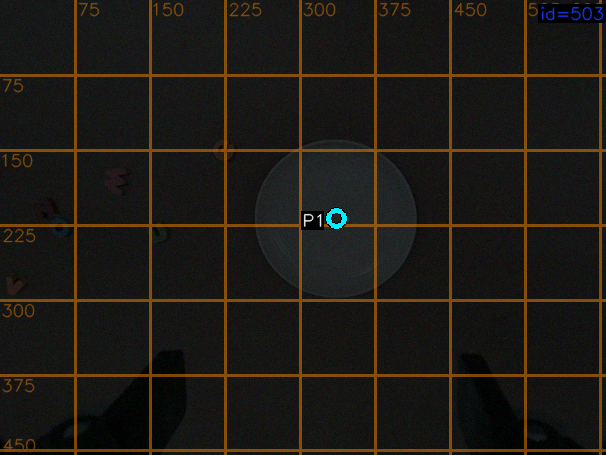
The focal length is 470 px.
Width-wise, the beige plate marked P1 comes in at 8.0 inches.
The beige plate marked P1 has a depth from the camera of 23.3 inches.
